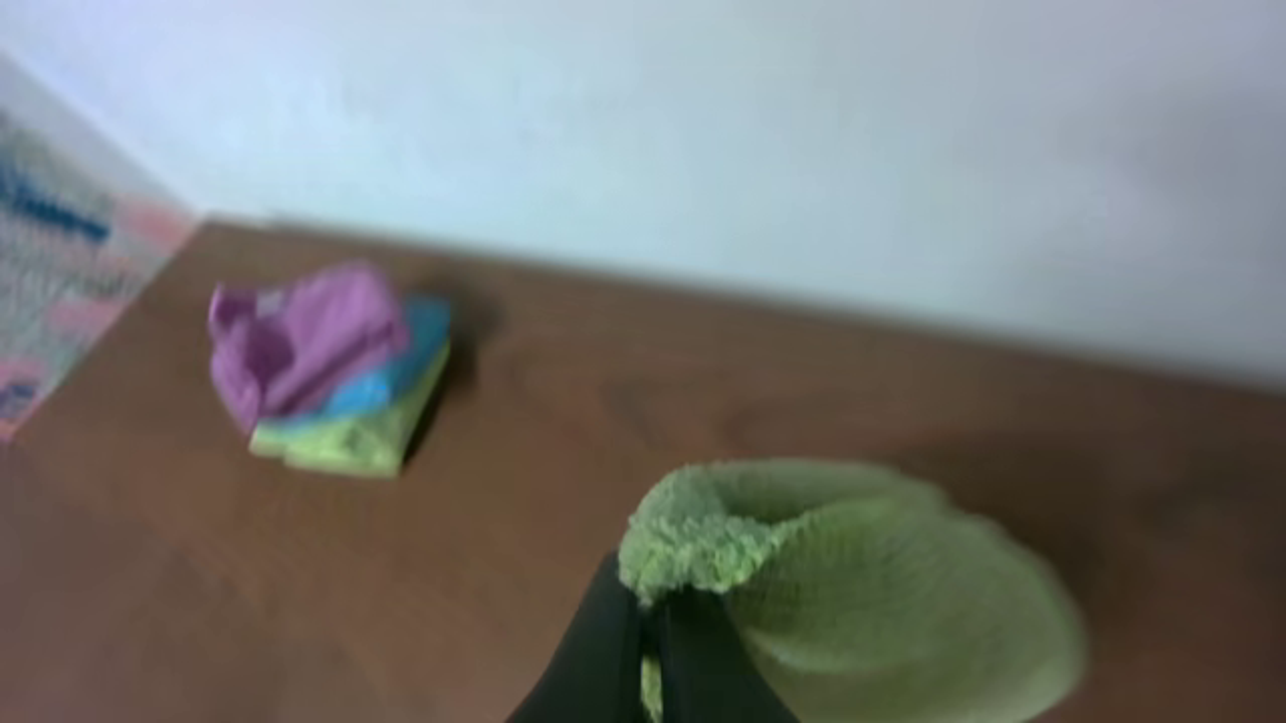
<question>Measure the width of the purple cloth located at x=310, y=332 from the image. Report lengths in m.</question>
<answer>Approximately 0.155m.</answer>
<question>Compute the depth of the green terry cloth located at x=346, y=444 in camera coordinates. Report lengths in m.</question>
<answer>Approximately 0.526m.</answer>
